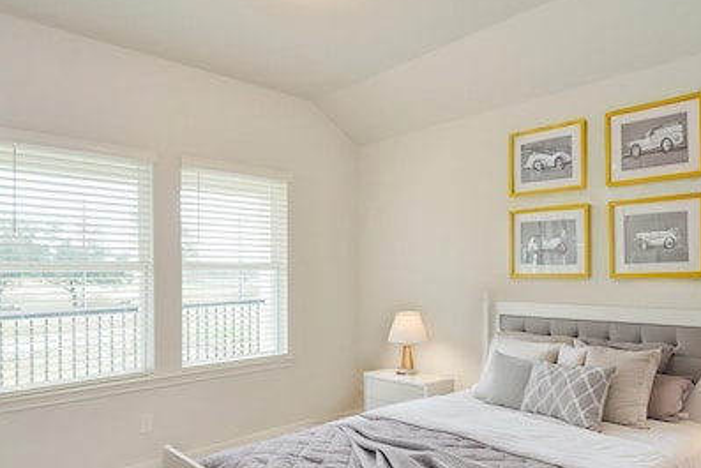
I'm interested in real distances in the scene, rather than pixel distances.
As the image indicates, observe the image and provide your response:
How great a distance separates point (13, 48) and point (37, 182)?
755 mm

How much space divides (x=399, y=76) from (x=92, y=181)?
7.10 feet

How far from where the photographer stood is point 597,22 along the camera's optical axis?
9.69ft

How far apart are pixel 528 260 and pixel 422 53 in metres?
1.54

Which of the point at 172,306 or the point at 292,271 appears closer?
the point at 172,306

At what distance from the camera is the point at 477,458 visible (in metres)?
2.19

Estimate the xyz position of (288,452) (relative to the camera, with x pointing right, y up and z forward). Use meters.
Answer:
(-0.26, -0.93, 2.27)

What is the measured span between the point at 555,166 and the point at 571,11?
960 millimetres

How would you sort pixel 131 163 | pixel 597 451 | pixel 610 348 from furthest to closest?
pixel 131 163
pixel 610 348
pixel 597 451

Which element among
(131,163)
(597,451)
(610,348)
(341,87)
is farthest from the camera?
(341,87)

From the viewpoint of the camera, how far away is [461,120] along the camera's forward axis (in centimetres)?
409

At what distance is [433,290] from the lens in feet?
14.0

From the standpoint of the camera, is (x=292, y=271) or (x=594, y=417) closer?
(x=594, y=417)

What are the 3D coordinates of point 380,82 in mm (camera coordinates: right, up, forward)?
(223, 1115, 4043)

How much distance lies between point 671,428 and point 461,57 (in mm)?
2420

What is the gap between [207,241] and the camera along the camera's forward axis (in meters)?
3.91

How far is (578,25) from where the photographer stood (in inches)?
119

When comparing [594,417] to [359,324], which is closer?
[594,417]

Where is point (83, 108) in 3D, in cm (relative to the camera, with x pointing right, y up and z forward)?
(-163, 76, 335)

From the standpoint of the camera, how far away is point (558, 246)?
11.4ft

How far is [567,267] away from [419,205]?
4.36 feet

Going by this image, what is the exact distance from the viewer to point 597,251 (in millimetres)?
3316

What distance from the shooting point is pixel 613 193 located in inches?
129
